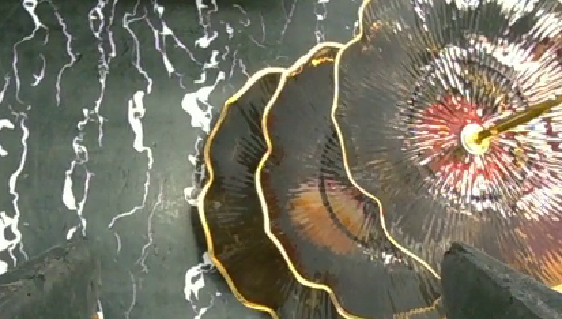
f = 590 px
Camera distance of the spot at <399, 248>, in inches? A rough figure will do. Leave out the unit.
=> 10
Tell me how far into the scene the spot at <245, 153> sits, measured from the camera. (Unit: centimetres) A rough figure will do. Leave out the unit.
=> 47
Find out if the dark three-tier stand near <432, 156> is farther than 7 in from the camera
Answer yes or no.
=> Yes
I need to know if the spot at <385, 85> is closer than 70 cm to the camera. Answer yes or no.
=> Yes
